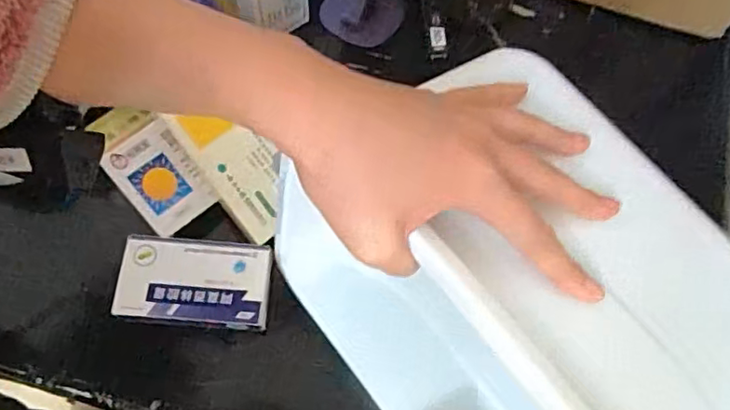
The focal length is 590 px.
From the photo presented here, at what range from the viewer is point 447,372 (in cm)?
47.9

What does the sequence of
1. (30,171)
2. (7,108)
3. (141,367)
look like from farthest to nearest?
(141,367) → (30,171) → (7,108)

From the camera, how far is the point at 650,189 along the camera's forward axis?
336mm

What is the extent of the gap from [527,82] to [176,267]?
312 millimetres

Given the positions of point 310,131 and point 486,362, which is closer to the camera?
point 310,131

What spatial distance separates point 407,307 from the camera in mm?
500

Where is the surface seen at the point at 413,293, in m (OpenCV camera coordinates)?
(0.041, 0.075, 0.501)

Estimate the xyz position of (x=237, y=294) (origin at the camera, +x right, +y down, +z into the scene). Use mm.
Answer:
(-103, 73, 480)

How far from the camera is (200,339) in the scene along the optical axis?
0.634 metres

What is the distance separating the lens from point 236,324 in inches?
18.85

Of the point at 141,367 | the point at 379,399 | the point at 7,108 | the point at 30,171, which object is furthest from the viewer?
the point at 141,367

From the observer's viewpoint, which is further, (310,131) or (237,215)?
(237,215)

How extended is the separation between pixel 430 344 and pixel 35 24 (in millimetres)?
366

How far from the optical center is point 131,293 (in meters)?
0.478

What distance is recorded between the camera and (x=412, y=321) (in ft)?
1.630

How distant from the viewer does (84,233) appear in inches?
22.71

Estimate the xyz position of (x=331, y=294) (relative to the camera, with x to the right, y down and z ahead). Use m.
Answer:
(-0.029, 0.077, 0.504)

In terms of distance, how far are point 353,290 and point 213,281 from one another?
116 mm

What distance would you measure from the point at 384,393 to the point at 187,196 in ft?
0.770

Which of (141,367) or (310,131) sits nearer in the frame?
(310,131)

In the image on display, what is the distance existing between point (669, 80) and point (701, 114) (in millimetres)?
50

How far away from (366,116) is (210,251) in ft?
0.893

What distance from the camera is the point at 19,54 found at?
23.8cm
